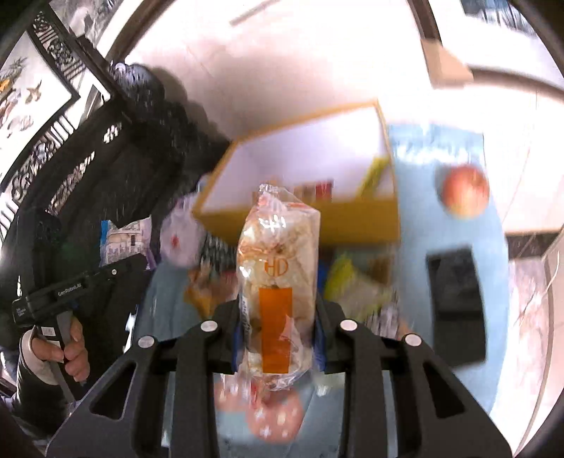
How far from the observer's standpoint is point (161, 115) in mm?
449

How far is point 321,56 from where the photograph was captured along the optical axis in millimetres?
320

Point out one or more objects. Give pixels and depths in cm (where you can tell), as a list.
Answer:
- dark carved chair (88,169)
- dark phone (458,282): 20.1 cm
- orange label (279,268): 8.4 cm
- light blue cloth (412,282): 24.3 cm
- apple (465,190)
- open yellow box (353,218): 24.0 cm

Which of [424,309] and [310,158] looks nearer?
[424,309]

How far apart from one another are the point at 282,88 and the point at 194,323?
0.530 m

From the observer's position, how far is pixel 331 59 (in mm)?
319

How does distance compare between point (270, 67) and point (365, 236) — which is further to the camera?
point (270, 67)

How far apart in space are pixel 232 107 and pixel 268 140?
160 mm

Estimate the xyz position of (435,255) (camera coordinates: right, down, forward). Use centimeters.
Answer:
(21.0, 3.3, 23.9)

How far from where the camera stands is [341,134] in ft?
1.246

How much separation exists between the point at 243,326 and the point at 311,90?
0.470m

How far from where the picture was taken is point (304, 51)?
31.8 cm

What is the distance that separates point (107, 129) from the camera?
1.240 ft

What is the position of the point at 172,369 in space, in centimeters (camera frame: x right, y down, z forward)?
(-4.2, 5.4, 6.4)

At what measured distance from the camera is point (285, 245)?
0.085 meters

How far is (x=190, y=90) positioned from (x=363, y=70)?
16.95 inches

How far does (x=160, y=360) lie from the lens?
62 mm

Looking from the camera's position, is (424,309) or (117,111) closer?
(424,309)
